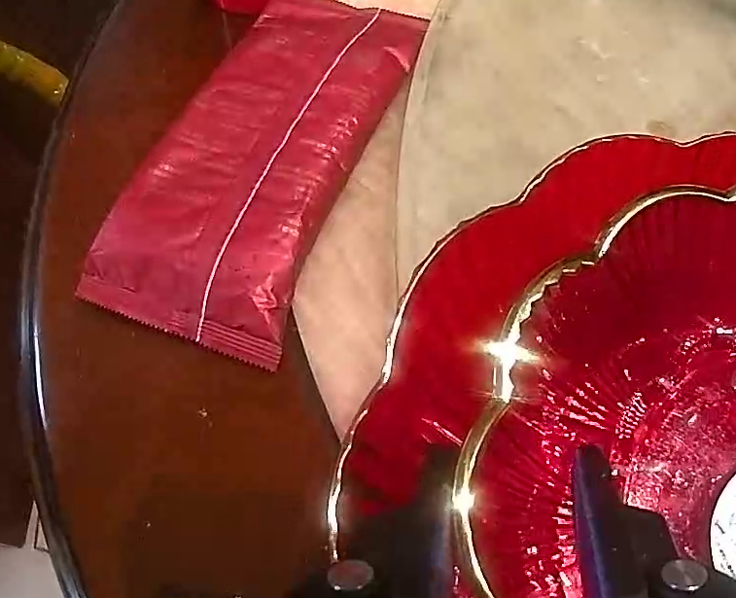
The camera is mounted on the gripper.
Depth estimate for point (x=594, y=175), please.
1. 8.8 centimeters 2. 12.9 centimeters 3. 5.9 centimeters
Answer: 2
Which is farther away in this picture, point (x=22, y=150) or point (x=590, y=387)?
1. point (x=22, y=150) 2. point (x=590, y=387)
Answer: 1
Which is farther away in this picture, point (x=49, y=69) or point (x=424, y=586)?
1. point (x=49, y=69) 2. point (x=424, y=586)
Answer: 1
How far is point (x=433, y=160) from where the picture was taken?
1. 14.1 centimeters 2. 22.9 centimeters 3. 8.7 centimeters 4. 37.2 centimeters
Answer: 2
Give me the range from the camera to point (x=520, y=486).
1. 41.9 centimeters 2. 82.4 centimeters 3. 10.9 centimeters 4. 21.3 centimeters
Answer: 3
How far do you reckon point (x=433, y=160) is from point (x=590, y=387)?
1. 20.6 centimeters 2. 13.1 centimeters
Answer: 2
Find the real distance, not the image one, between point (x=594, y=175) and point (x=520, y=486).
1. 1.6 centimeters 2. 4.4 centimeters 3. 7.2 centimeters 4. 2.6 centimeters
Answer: 3
